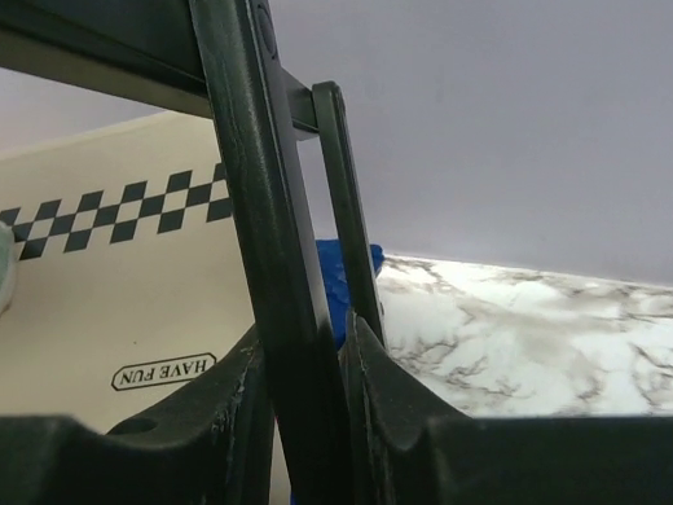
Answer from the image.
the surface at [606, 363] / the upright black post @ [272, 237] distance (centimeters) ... 34.9
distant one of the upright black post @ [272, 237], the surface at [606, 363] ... surface at [606, 363]
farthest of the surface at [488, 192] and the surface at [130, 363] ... surface at [488, 192]
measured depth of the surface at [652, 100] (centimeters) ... 29.3
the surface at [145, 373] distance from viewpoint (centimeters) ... 18.0
